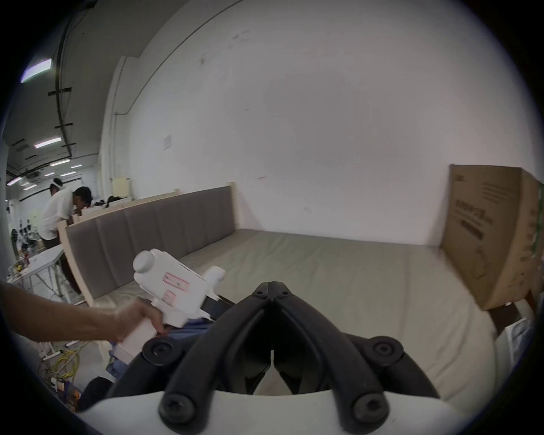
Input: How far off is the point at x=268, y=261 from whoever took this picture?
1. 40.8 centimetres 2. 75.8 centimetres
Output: 2. 75.8 centimetres
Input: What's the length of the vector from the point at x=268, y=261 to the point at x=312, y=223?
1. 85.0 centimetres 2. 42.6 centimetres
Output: 2. 42.6 centimetres
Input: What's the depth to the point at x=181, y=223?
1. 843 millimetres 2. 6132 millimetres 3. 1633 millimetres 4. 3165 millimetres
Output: 1. 843 millimetres
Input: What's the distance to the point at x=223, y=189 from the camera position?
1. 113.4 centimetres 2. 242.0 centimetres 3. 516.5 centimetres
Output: 1. 113.4 centimetres
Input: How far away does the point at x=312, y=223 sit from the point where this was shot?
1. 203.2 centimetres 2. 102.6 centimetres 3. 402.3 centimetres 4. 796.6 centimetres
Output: 2. 102.6 centimetres
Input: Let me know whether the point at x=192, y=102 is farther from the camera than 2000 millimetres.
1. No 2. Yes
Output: 1. No
